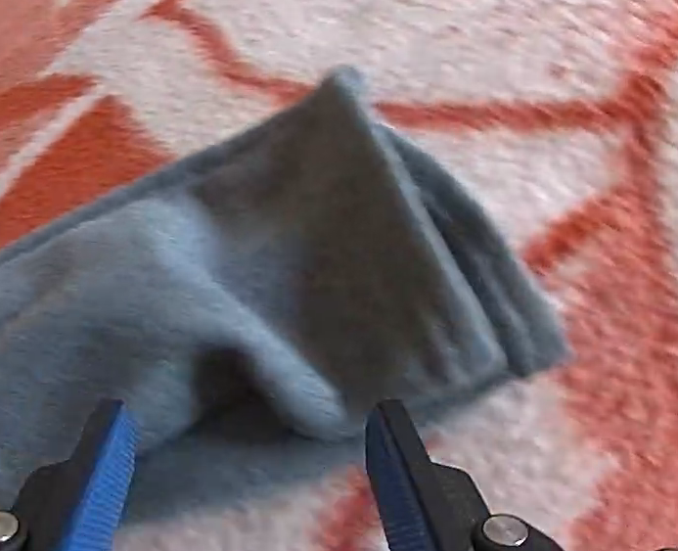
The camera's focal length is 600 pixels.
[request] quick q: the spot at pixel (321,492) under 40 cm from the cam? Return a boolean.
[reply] True
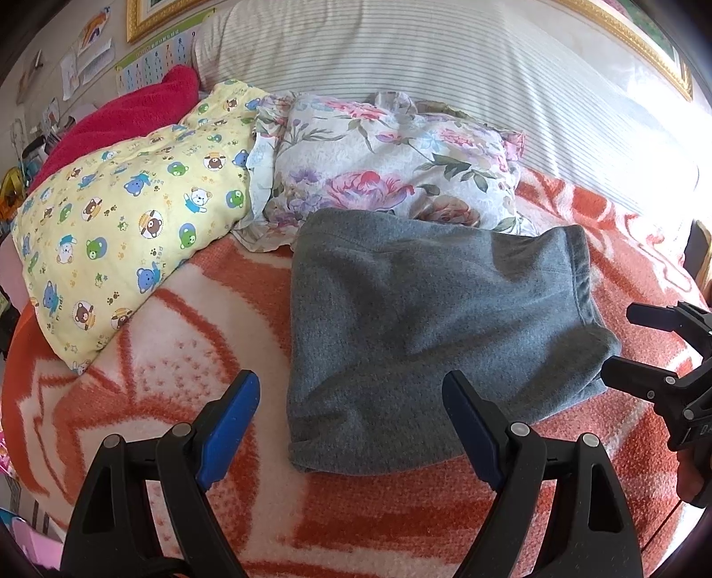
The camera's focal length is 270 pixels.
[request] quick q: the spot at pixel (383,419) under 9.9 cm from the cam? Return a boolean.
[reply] False
